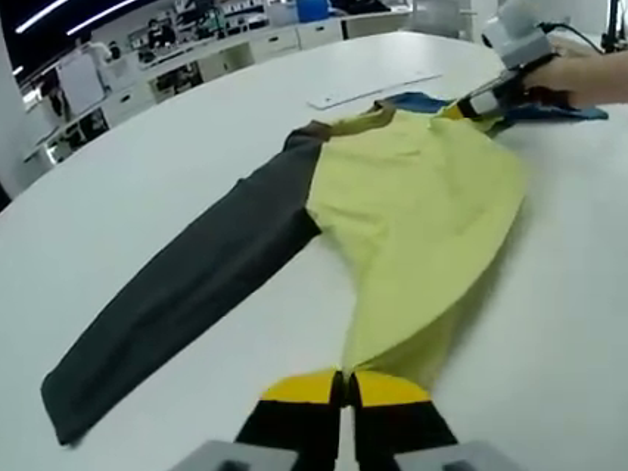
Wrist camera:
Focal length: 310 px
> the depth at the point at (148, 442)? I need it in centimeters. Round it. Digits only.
15
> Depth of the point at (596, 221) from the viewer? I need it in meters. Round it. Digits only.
0.20
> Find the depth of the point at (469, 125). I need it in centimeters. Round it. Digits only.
31
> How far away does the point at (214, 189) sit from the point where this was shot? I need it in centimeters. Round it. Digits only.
35
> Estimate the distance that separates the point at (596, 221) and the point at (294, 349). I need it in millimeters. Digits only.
292
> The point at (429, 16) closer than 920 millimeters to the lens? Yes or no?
no
